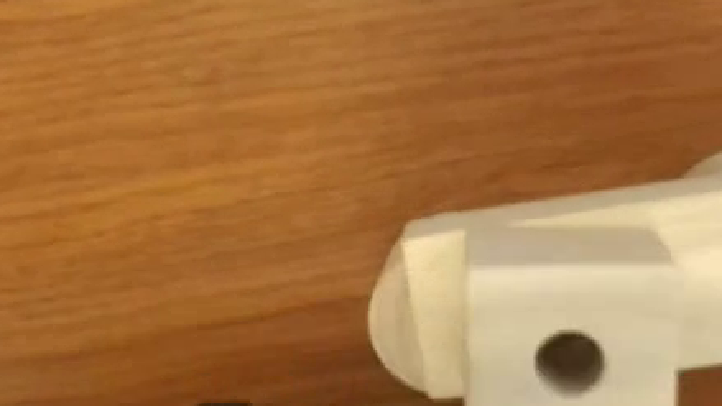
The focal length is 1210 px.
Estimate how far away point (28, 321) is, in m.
0.258
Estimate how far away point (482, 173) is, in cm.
23.8
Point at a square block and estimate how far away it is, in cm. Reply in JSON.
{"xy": [569, 288], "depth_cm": 19.4}
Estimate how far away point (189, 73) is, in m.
0.239
